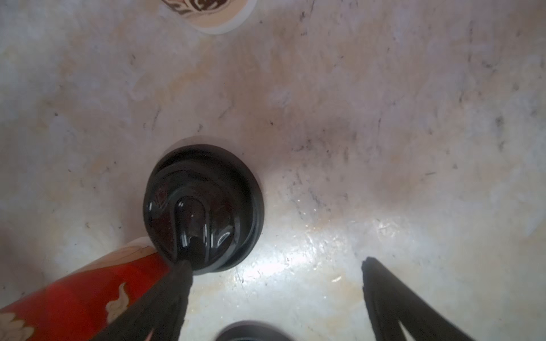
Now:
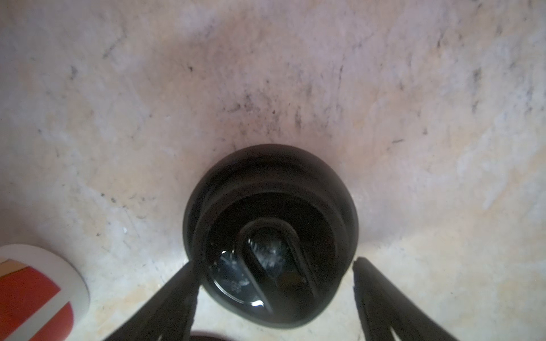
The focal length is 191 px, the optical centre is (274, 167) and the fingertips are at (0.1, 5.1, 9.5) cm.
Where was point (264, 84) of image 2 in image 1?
[321, 132]
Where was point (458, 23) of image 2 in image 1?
[476, 84]
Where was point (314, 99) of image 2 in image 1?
[359, 141]
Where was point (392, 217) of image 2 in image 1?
[430, 237]
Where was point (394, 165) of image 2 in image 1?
[428, 193]
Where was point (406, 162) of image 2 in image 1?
[439, 191]
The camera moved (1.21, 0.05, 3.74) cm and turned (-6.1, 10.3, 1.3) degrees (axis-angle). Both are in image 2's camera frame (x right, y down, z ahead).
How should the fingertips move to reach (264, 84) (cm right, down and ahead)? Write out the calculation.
In image 1: (321, 132)
Lens distortion: small
Without the rotation = (321, 132) rotated by (6.1, -10.3, -1.3) degrees = (285, 111)
Shift in y = 111 − 84 = 27 px
Pixels from centre = 111 − 167 = -56 px
Depth = (focal length × move down − pixels from centre × move ahead) / shift = (191 × 0.05 − (-56) × 3.74) / 27 = (9.55 − (-209.44)) / 27 = 218.99 / 27 = 8.1 cm
Right of the camera ≈ -0.4 cm
Down from the camera ≈ -3.3 cm
From the fingertips = (right, down, depth) − fingertips = (-0.4, -3.3, 8.1) − (0.1, 5.1, 9.5) = (-0.5, -8.4, -1.4) cm
Is that point where the fingertips would close? no
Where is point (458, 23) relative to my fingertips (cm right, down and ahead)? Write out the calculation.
In image 1: (476, 84)
Lens distortion: small
Without the rotation = (476, 84) rotated by (6.1, -10.3, -1.3) degrees = (420, 70)
Shift in y = 70 − 23 = 47 px
Pixels from centre = 70 − 167 = -97 px
Depth = (focal length × move down − pixels from centre × move ahead) / shift = (191 × 0.05 − (-97) × 3.74) / 47 = (9.55 − (-362.78)) / 47 = 372.33 / 47 = 7.9 cm
Right of the camera ≈ 7.7 cm
Down from the camera ≈ -5.6 cm
From the fingertips = (right, down, depth) − fingertips = (7.7, -5.6, 7.9) − (0.1, 5.1, 9.5) = (7.6, -10.7, -1.6) cm
Is that point where the fingertips would close? no
